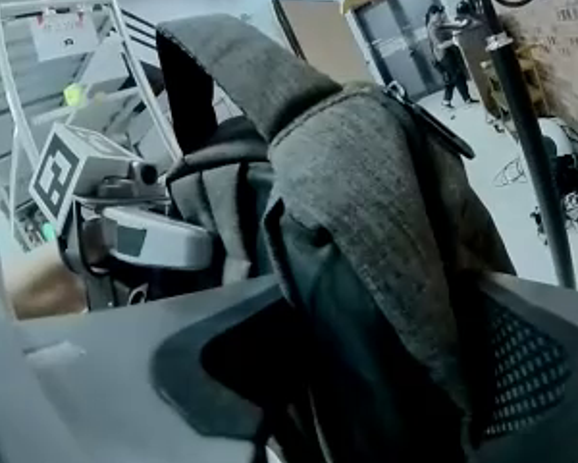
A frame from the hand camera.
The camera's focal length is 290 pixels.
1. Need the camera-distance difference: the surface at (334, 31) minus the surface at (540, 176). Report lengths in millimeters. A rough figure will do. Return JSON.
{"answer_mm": 1689}
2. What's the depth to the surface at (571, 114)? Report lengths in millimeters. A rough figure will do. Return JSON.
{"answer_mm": 1001}
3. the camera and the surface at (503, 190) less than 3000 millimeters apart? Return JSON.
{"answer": true}
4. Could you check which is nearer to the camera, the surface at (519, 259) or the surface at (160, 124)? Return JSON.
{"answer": "surface at (519, 259)"}
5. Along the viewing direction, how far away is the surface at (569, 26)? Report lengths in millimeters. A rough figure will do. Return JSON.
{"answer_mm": 575}
